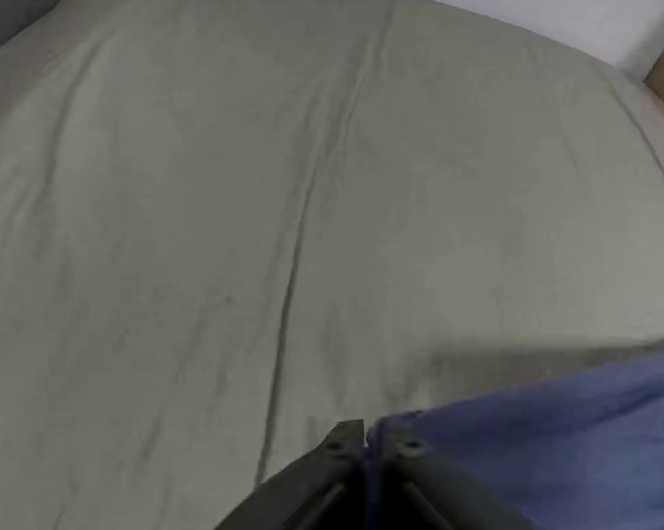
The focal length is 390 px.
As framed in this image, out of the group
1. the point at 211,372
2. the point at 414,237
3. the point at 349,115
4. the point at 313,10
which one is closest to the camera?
the point at 211,372

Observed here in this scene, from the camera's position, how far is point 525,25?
28.54 inches

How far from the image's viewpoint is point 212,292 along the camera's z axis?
0.236m

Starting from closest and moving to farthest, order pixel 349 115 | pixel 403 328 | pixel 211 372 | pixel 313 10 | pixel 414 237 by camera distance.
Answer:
pixel 211 372
pixel 403 328
pixel 414 237
pixel 349 115
pixel 313 10

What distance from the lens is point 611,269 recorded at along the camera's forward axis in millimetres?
300

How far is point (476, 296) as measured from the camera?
26.2cm

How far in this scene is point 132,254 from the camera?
0.243m

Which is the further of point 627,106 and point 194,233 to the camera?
point 627,106

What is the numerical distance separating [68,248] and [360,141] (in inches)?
10.20

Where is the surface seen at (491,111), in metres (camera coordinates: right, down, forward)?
(0.191, -0.189, 0.420)

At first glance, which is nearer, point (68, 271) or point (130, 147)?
point (68, 271)

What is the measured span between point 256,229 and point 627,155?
539 millimetres

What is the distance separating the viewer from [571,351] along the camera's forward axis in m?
0.244

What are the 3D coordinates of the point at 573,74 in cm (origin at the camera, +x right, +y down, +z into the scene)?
(46.5, -37.8, 59.6)

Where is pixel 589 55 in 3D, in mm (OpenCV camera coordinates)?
(650, -550, 749)

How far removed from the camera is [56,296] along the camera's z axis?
217 mm

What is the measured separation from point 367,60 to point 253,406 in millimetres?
425

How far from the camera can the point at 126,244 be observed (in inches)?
9.70

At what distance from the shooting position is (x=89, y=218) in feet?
0.835

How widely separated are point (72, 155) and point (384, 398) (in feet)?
1.058

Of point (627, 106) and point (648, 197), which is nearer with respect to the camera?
point (648, 197)

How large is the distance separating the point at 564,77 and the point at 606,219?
0.401 meters

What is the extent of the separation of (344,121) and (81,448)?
33.6 centimetres
